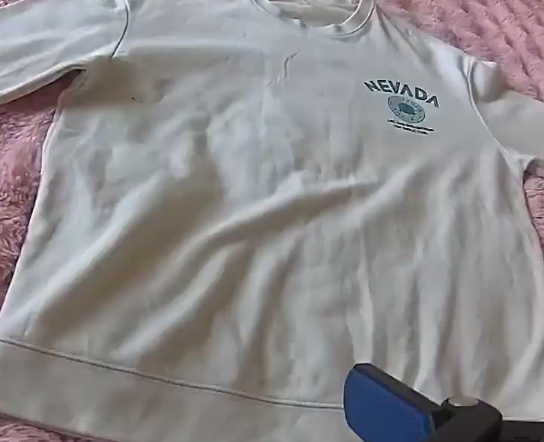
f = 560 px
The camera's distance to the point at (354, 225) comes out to 473mm.
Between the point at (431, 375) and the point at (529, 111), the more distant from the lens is the point at (529, 111).
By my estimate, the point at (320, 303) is 421mm from the camera.
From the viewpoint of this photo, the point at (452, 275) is 471mm away.
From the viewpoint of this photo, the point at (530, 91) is 735mm away.
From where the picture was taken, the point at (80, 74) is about 490mm away.
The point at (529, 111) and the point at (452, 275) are 358mm apart.
